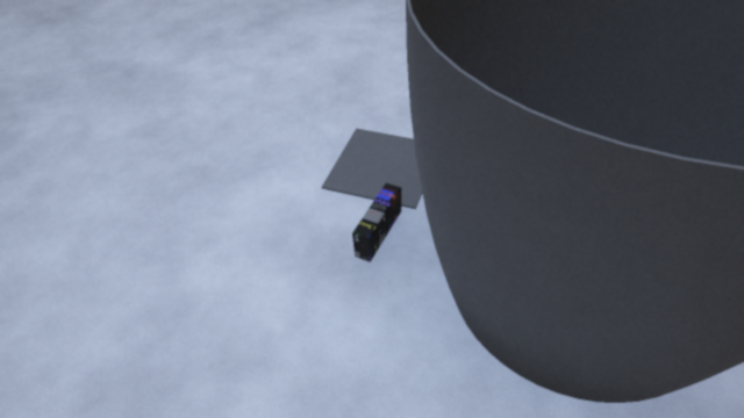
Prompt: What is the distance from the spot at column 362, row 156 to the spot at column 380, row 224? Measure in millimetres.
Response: About 94 millimetres.

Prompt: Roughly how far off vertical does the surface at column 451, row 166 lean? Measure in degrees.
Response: About 3°.

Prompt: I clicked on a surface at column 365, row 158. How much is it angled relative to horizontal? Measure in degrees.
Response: About 0°.

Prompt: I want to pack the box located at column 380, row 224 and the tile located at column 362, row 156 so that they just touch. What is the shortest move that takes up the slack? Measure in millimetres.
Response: About 4 millimetres.

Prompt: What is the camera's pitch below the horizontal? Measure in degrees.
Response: About 46°.

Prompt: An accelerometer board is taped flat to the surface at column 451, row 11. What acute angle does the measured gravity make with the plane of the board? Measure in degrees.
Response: About 3°.

